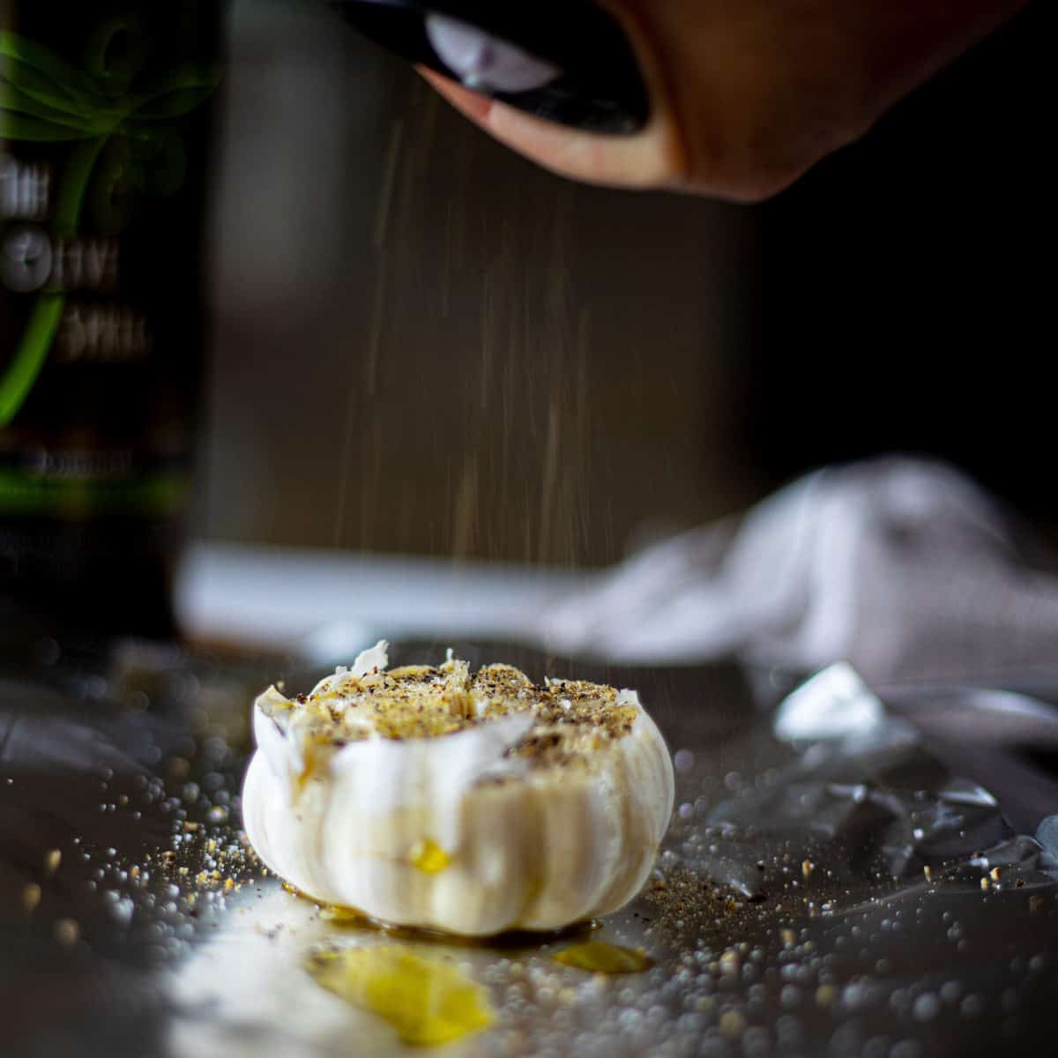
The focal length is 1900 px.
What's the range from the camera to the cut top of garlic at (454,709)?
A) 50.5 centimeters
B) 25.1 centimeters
B) 25.1 centimeters
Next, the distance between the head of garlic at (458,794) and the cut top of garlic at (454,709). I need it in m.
0.021 meters
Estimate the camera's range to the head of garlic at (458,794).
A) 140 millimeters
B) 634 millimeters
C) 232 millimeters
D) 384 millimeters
C) 232 millimeters
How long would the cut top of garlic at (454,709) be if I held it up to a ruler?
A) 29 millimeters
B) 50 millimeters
B) 50 millimeters
